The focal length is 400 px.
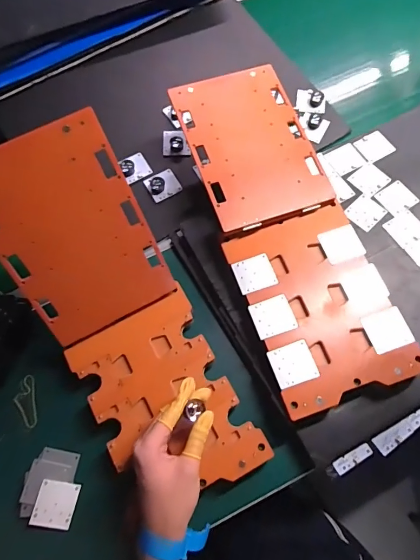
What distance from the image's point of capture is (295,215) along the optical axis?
1.712 ft

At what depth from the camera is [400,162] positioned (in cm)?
58.9

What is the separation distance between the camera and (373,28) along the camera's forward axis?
3.267 feet

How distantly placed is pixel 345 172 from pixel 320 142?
9.0 centimetres

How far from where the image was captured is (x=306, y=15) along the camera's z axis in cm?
92.7

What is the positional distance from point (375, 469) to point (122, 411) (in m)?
0.79

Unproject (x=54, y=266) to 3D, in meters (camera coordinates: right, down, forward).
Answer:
(-0.176, -0.015, 0.449)

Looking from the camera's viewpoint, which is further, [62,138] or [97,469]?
[97,469]

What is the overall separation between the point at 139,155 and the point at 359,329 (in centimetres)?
41.9

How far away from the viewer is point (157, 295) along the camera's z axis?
0.51 m

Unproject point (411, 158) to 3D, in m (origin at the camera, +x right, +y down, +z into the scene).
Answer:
(0.299, -0.180, 0.589)

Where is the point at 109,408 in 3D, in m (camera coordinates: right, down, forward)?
(-0.120, 0.153, 0.475)

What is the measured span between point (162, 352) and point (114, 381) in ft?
0.22

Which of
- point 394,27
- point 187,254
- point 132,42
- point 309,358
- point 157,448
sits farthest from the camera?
point 394,27

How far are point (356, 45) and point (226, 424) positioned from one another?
1.00 m

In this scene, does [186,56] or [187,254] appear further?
[186,56]

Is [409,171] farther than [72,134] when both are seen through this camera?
Yes

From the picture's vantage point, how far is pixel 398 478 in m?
0.98

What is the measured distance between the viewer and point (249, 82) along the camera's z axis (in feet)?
1.86

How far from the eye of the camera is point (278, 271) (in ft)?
1.65

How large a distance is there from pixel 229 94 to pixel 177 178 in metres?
0.14

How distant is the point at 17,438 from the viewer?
0.49m

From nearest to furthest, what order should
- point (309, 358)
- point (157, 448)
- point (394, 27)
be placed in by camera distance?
point (157, 448), point (309, 358), point (394, 27)
